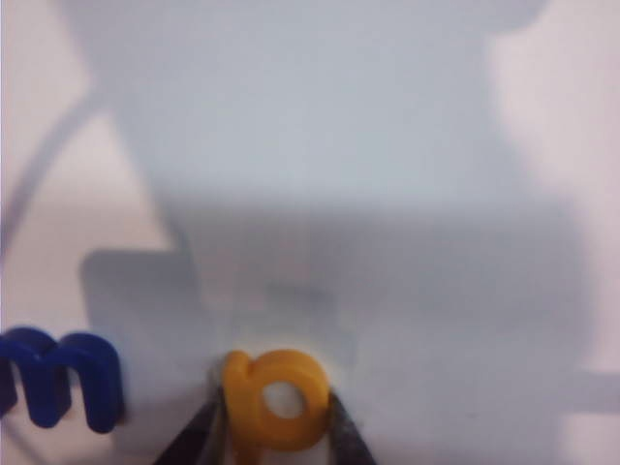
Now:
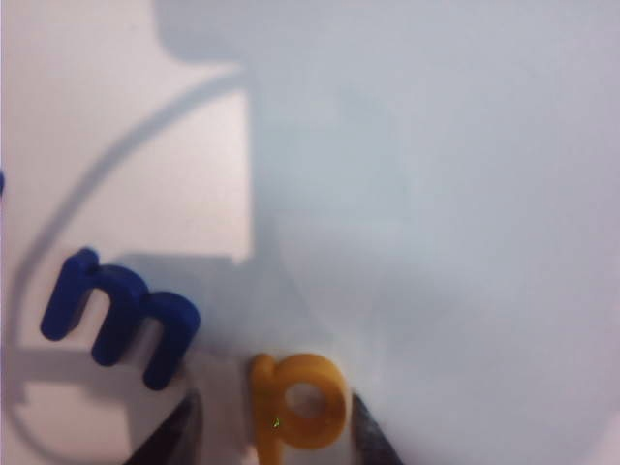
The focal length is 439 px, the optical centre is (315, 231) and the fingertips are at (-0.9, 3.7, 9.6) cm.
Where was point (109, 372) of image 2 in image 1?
[57, 430]
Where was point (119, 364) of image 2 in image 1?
[62, 421]
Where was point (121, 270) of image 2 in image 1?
[17, 331]
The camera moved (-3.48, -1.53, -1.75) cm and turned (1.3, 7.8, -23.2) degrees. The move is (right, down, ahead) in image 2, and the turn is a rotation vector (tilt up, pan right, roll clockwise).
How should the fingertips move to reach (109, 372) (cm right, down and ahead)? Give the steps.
Match in image 1: (57, 430)
Lens distortion: small
Corrected for the turn = (57, 430) rotated by (-1.3, -7.8, 23.2) degrees = (-102, 319)
Shift in x = -102 - 109 = -211 px
Pixels from centre = -102 - 315 = -417 px
Depth = (focal length * move right - pixels from centre * move ahead) / shift = (439 * (-3.48) - (-417) * (-1.75)) / (-211) = (-1527.72 - 729.75) / (-211) = -2257.47 / (-211) = 10.7 cm
Right of the camera = (x - centre x) * depth / focal length = (109 - 315) * 10.7 / 439 = -5.0 cm
Down from the camera = (y - centre y) * depth / focal length = (372 - 231) * 10.7 / 439 = 3.4 cm
Offset = (right, down, depth) - fingertips = (-5.0, 3.4, 10.7) - (-0.9, 3.7, 9.6) = (-4.1, -0.3, 1.1) cm
Between the fingers? maybe
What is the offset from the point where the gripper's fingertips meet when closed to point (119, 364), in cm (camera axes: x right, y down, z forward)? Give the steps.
Match in image 1: (62, 421)
Lens distortion: small
Corrected for the turn = (62, 421) rotated by (-1.3, -7.8, 23.2) degrees = (-92, 312)
Shift in x = -92 - 119 = -211 px
Pixels from centre = -92 - 315 = -407 px
Depth = (focal length * move right - pixels from centre * move ahead) / shift = (439 * (-3.48) - (-407) * (-1.75)) / (-211) = (-1527.72 - 712.25) / (-211) = -2239.97 / (-211) = 10.6 cm
Right of the camera = (x - centre x) * depth / focal length = (119 - 315) * 10.6 / 439 = -4.7 cm
Down from the camera = (y - centre y) * depth / focal length = (364 - 231) * 10.6 / 439 = 3.2 cm
Offset = (right, down, depth) - fingertips = (-4.7, 3.2, 10.6) - (-0.9, 3.7, 9.6) = (-3.8, -0.5, 1.0) cm
Between the fingers? maybe
